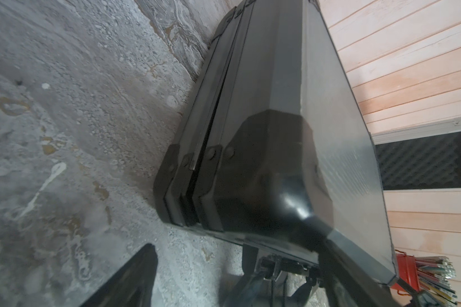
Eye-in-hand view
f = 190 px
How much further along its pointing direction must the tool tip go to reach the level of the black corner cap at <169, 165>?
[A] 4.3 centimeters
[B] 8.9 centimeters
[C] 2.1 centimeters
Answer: A
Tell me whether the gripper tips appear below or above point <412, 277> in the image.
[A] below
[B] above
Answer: B
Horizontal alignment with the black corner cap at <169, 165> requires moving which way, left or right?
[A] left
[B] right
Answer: A
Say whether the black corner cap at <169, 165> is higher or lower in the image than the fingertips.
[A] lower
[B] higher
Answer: B
